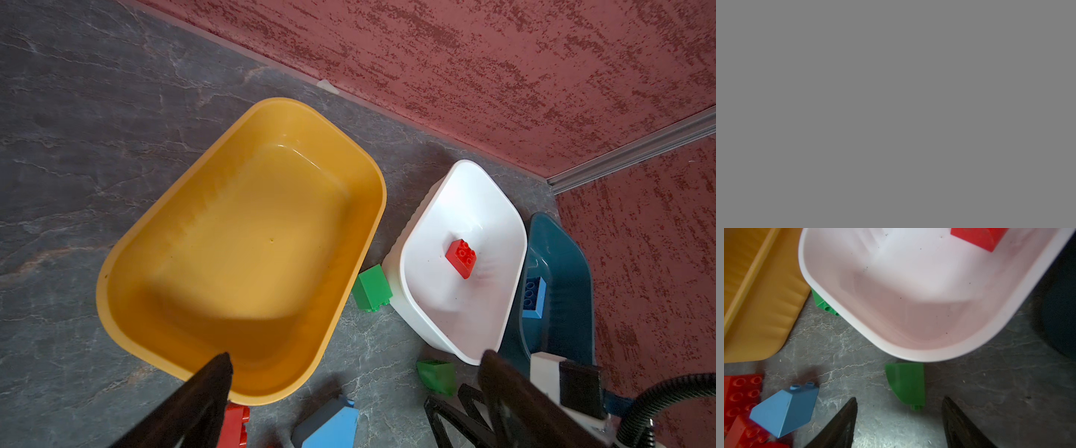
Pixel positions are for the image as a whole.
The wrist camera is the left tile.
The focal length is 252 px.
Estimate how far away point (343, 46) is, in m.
0.352
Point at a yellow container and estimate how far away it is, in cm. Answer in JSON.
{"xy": [239, 392], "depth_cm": 17.7}
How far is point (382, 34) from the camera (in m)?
0.335
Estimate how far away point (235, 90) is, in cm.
31.2
